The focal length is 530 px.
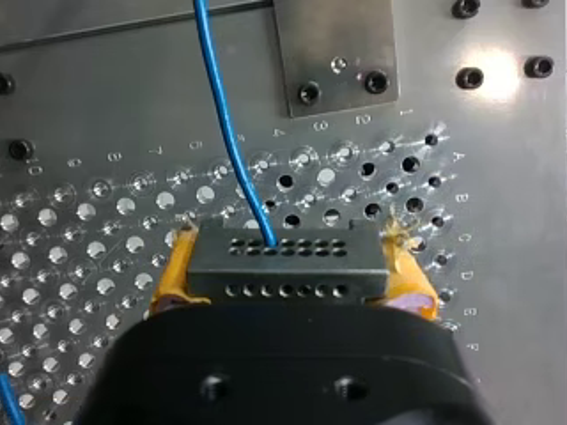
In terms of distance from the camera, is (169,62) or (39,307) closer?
(169,62)

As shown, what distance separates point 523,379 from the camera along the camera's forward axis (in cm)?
28.3

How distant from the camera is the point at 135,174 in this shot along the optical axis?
10.36 inches

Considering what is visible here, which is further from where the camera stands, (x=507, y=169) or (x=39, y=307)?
(x=39, y=307)

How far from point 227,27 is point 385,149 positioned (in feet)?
0.307

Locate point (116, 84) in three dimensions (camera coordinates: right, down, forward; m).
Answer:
(-0.079, -0.061, 0.252)

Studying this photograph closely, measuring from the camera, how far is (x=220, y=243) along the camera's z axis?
0.121 m

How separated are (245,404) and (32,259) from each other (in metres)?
0.242

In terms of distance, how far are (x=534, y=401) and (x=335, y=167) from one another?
168 mm

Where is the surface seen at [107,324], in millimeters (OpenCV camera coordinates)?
(-94, 60, 284)

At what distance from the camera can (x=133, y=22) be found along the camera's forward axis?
9.65 inches

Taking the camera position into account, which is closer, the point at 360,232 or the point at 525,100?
the point at 360,232

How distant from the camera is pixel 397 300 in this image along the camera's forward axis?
11.2 cm

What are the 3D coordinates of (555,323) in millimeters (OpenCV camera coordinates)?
(140, 57, 274)

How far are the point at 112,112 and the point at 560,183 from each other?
0.715ft

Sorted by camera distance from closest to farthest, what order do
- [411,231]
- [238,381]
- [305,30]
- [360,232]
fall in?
[238,381] → [360,232] → [305,30] → [411,231]

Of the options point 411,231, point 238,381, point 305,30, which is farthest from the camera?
point 411,231

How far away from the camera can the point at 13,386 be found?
0.296 metres

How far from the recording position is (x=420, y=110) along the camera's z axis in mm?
250

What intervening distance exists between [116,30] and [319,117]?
10.2 centimetres

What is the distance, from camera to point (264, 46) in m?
0.245

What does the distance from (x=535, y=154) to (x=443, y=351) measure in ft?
0.668

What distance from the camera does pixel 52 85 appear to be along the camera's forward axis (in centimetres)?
25.4
